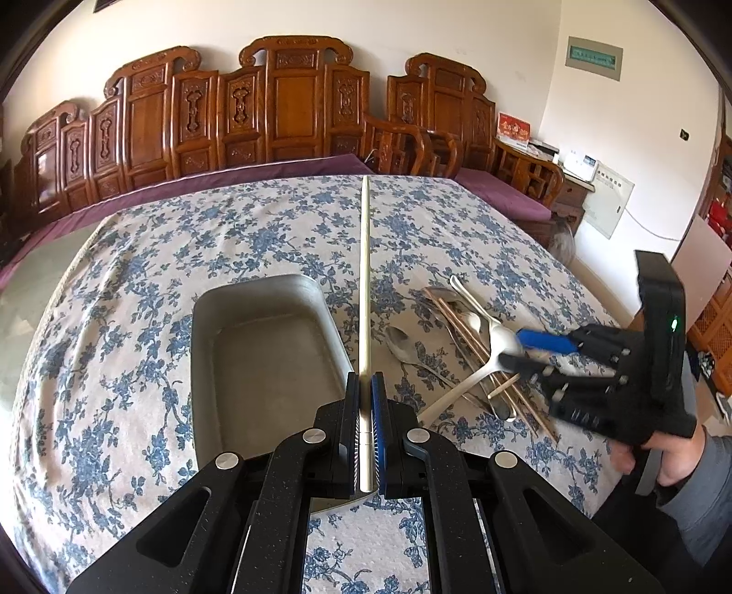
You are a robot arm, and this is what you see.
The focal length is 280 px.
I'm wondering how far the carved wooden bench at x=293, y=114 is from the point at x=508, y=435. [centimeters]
134.7 cm
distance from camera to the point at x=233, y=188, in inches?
22.0 in
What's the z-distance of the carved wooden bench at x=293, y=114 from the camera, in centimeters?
100.3 cm
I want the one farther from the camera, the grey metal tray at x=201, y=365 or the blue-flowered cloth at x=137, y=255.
The blue-flowered cloth
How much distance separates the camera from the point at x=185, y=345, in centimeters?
25.3 cm
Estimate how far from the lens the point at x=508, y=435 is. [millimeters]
224 mm
